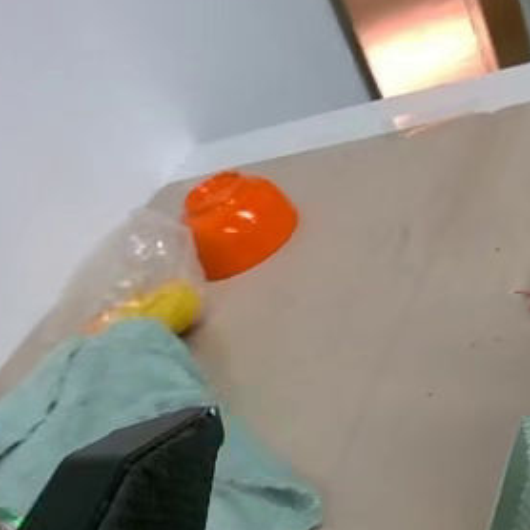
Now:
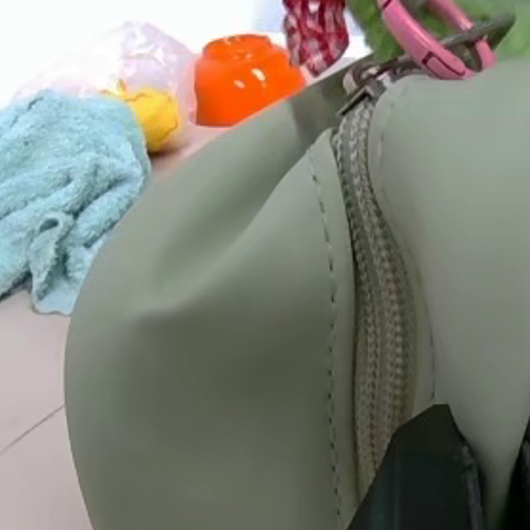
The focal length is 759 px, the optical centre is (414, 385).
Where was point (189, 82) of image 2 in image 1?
[193, 256]
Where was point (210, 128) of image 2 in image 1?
[223, 281]
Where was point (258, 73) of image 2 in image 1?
[245, 213]
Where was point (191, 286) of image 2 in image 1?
out of view
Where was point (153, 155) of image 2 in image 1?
[181, 337]
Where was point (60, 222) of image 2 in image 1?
hidden
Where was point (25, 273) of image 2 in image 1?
out of view
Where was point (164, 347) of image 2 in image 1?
out of view
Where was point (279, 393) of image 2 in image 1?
out of view
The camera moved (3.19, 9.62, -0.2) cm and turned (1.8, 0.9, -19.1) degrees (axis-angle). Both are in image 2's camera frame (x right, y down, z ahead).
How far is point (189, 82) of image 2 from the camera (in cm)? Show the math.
Match in image 1: (193, 256)
Lens distortion: small
Corrected for the turn = (193, 256) rotated by (-1.8, -0.9, 19.1) degrees = (232, 213)
Disparity in y = 213 - 82 = 131 px
Pixels from centre = 213 - 385 = -172 px
Depth = (focal length * move down - pixels from centre * move ahead) / disparity = (759 * 9.62 - (-172) * (-0.2)) / 131 = (7301.58 - 34.4) / 131 = 7267.18 / 131 = 55.5 cm
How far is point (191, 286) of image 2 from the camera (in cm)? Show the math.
Match in image 1: out of view, so can't triangulate
Depth by eye ≈ 10.2 cm
